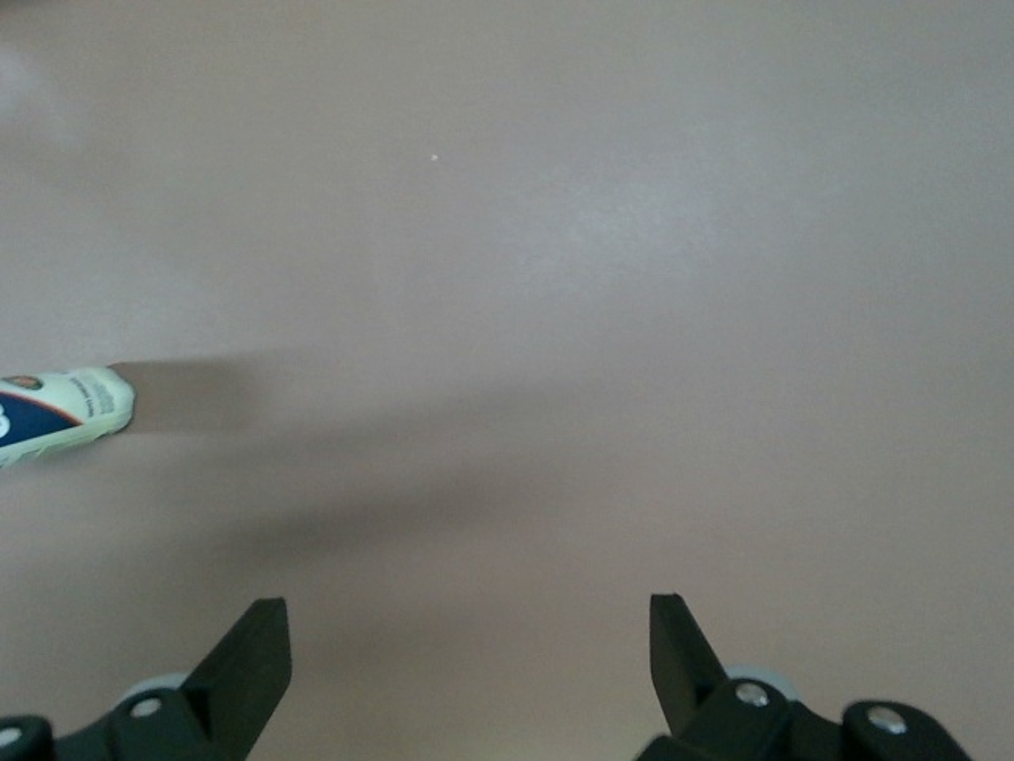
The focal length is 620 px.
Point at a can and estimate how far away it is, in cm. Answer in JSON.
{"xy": [59, 411], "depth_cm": 52.2}
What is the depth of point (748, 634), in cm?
63.5
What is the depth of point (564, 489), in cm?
62.2
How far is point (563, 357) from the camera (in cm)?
60.6
